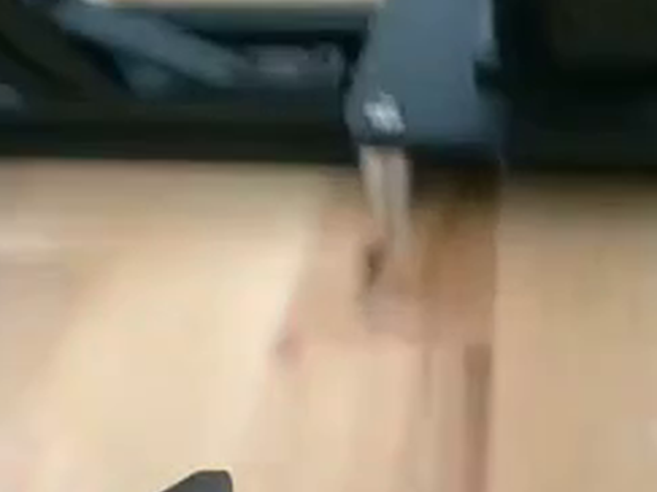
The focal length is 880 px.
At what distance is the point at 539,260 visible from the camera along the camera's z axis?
20.4 cm

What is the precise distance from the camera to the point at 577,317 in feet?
0.61

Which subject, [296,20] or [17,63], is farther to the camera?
[296,20]

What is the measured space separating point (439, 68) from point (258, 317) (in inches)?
3.24

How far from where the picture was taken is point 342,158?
24.4 centimetres

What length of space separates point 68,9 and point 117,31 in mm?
14

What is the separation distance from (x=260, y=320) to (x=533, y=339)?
0.06 metres

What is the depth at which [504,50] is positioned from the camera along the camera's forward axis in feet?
0.76

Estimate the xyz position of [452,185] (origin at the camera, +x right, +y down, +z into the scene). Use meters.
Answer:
(0.033, -0.016, 0.233)

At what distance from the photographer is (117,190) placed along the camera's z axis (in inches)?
9.67

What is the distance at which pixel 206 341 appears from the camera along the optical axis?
19.1 centimetres

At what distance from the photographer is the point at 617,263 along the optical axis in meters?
0.20

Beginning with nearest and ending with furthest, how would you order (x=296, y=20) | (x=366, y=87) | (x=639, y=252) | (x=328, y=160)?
1. (x=639, y=252)
2. (x=366, y=87)
3. (x=328, y=160)
4. (x=296, y=20)

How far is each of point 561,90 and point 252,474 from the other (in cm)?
12.2

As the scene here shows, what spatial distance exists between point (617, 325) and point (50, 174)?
0.532 feet

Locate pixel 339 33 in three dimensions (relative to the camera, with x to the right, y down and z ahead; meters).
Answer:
(0.004, -0.062, 0.267)

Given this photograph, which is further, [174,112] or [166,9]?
[166,9]

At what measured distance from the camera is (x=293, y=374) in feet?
0.59

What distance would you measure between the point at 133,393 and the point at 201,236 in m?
0.06

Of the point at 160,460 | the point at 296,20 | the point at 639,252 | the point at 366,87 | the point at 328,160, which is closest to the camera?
the point at 160,460

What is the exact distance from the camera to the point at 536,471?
152 millimetres

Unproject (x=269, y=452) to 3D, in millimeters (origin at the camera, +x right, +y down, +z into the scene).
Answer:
(-11, 39, 163)

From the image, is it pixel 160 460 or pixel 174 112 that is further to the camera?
pixel 174 112
